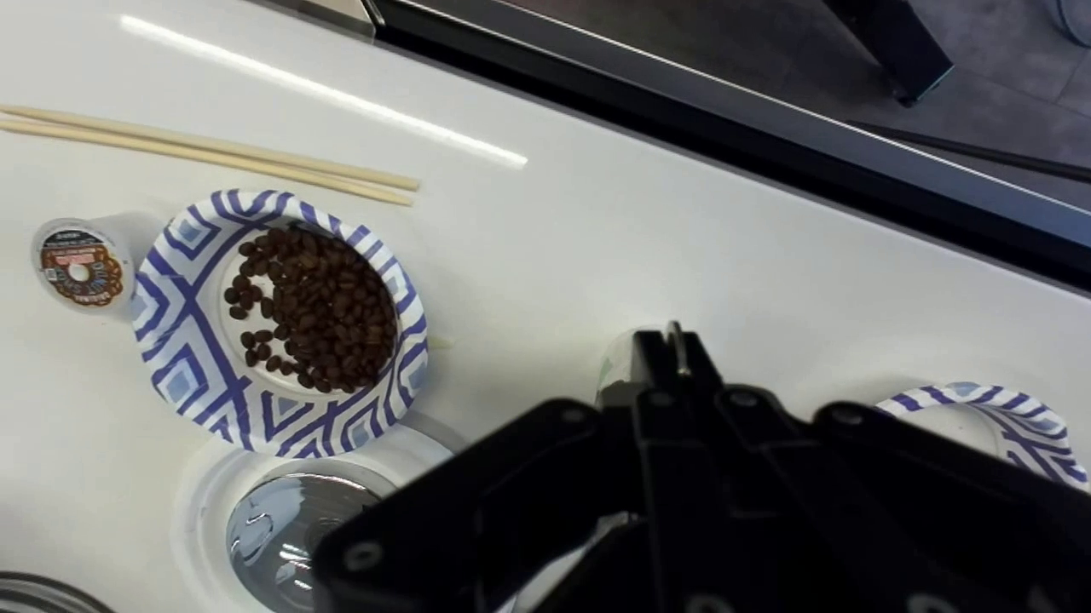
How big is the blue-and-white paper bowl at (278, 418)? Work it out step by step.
Physical span ≈ 14.8 cm
Edges: (142, 264), (418, 388)
Apparent span = √((418 - 142)² + (388 - 264)²) = 303 px
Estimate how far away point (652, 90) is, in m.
0.347
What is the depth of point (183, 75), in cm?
32.1
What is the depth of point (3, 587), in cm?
45.2
